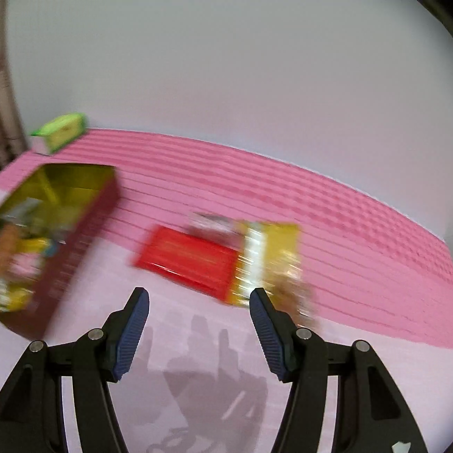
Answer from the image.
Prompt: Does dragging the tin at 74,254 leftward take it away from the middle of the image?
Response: Yes.

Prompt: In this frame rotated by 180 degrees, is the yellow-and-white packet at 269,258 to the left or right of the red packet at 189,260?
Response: Left.

